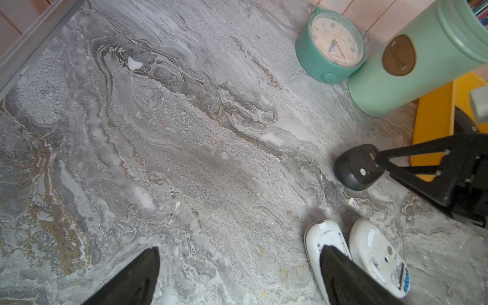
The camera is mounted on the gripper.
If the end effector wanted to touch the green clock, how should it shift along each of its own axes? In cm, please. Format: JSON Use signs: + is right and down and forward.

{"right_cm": 15.7, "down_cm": -11.2, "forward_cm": 28.3}

